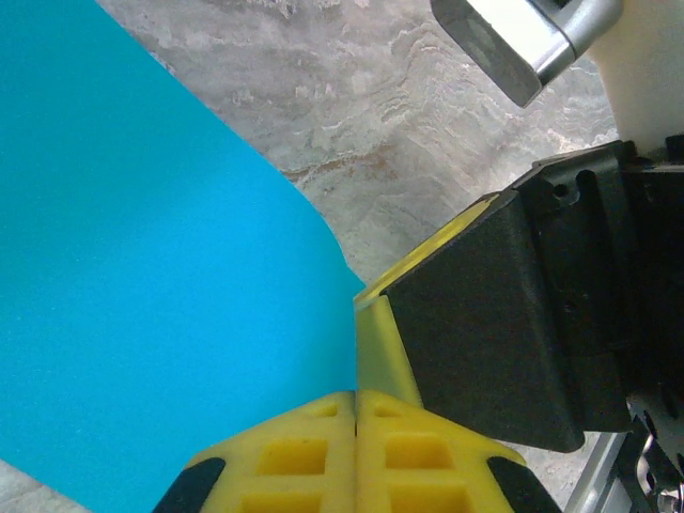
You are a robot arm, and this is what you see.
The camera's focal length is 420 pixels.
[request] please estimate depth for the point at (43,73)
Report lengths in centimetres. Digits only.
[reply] 10.9
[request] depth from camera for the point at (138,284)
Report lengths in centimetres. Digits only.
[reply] 11.6
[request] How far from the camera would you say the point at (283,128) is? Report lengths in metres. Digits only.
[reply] 0.144
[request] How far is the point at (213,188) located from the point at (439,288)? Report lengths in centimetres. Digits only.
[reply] 7.7
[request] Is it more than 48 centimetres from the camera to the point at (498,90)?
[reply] no
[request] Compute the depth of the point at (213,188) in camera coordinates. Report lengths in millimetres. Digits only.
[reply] 130
